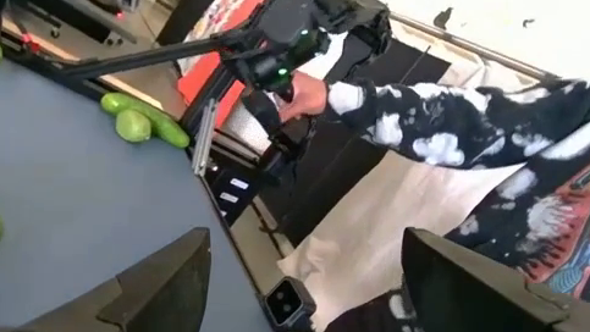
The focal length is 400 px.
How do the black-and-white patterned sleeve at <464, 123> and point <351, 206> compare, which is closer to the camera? the black-and-white patterned sleeve at <464, 123>
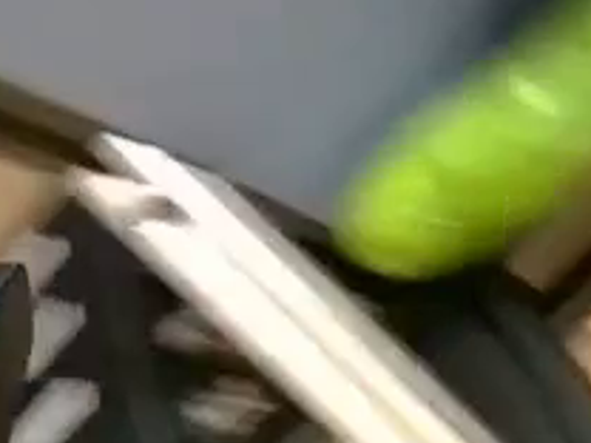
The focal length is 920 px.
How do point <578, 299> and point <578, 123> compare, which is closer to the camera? point <578, 123>
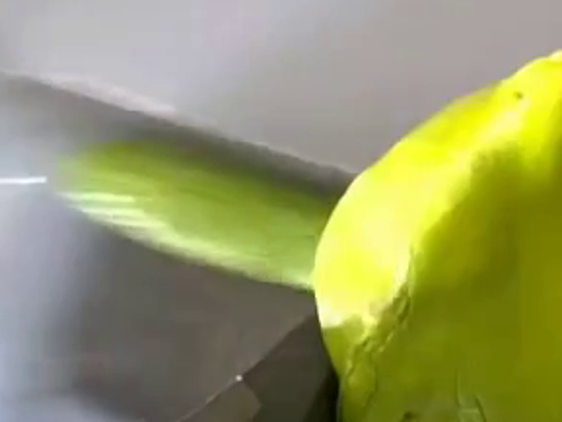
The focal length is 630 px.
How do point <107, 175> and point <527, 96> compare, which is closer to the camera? point <527, 96>
